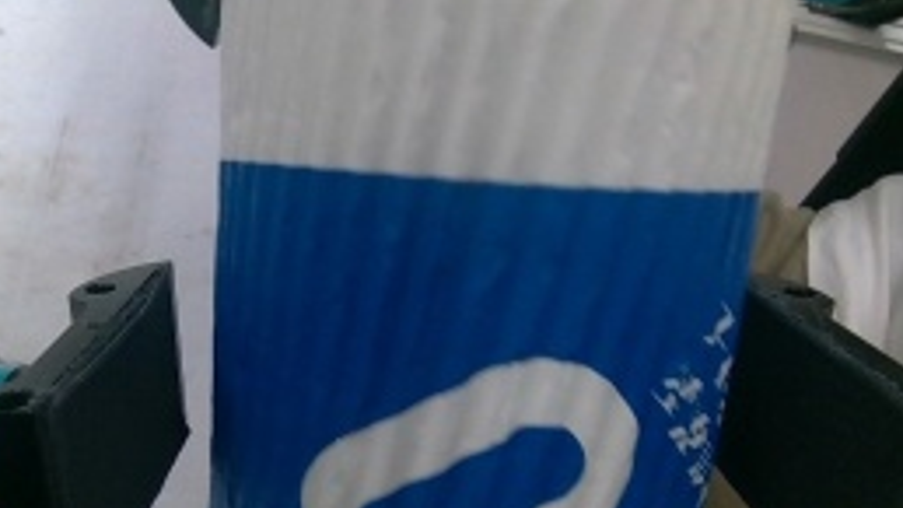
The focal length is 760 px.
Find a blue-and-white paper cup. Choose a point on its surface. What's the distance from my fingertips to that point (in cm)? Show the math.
Where the fingertips would meet: at (441, 346), depth: about 11.2 cm
Blue-and-white paper cup: at (502, 47), depth: about 5.6 cm
Ahead = object depth - fingertip depth = 5.6 - 11.2 = -5.6 cm
Right of the fingertips: about -0.1 cm
Down from the fingertips: about -2.6 cm
Total distance = sqrt(ahead^2 + right^2 + down^2) = sqrt((-5.6)^2 + (-0.1)^2 + (-2.6)^2) = 6.2 cm
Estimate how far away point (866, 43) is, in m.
1.148
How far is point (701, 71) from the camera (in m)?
0.071
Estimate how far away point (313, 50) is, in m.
0.073
